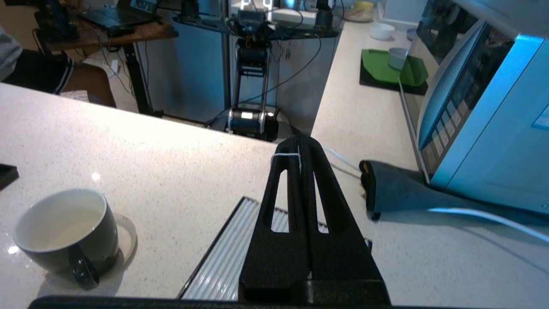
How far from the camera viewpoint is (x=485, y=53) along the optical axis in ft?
1.320

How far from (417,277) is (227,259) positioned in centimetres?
29.8

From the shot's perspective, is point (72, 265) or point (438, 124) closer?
point (72, 265)

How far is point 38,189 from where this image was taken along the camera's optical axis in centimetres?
46.1

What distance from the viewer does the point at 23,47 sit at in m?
1.209

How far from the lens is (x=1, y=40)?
1096mm

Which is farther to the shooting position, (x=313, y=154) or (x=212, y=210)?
(x=212, y=210)

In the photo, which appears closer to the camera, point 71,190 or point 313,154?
point 313,154

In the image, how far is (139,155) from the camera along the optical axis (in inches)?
21.23

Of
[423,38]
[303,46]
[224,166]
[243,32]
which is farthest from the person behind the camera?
[303,46]

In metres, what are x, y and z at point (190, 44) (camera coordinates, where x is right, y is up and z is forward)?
(-0.514, 0.669, 1.635)

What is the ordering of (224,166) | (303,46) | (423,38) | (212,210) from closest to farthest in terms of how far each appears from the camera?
(212,210), (224,166), (423,38), (303,46)

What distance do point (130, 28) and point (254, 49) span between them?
1.798ft

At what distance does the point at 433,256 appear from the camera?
0.413 m

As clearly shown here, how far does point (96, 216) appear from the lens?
335mm

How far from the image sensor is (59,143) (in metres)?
0.553

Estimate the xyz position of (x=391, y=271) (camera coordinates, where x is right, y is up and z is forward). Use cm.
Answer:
(16.2, -16.1, 39.2)

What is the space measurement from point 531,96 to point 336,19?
1.142 meters

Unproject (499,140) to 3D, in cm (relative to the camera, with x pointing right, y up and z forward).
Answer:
(33.2, 2.6, 41.2)

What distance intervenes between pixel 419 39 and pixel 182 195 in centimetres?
70.2

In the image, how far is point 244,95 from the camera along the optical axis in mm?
1527

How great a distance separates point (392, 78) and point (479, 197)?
0.509 m

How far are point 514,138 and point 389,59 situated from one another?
625 mm
